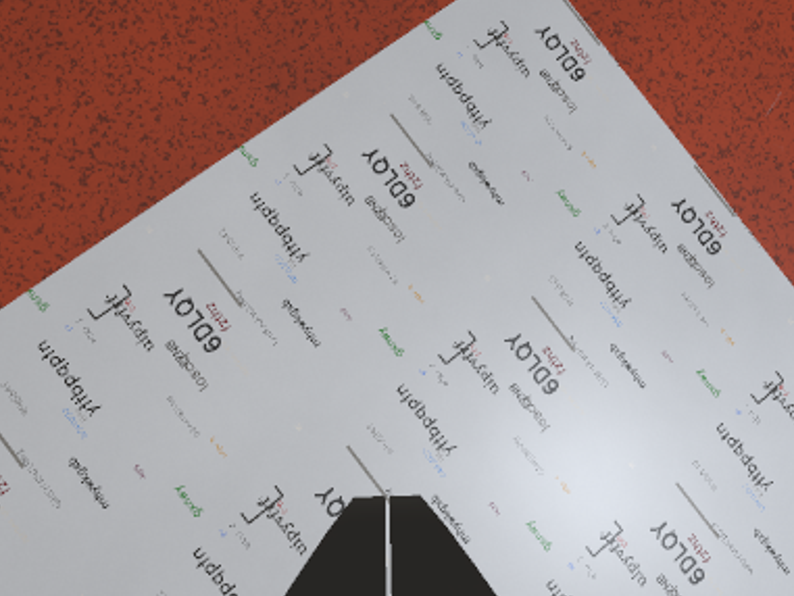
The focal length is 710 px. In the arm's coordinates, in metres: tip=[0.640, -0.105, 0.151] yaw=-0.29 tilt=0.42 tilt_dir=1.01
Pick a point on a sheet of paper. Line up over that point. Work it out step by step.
Sheet of paper: at (317, 363)
Spot straight below the gripper: (361, 464)
Error right in the image ≈ -0.012 m
Error up in the image ≈ 0.026 m
Image right, in the arm's axes = (cos(yaw), sin(yaw)) = (cos(-0.29), sin(-0.29)) = (0.958, -0.286)
Image up, in the arm's axes = (-sin(yaw), cos(yaw)) = (0.286, 0.958)
Move = error right × image right + error up × image up = -0.012 × (0.958, -0.286) + 0.026 × (0.286, 0.958) = (-0.004, 0.028) m
Target = tip + move = (0.640, -0.105) + (-0.004, 0.028) = (0.636, -0.077) m
Length of the move = √((-0.004)² + 0.028²) = 0.028 m
Lined up before moving (within 0.02 m)? 0.028 ≥ 0.02, so no
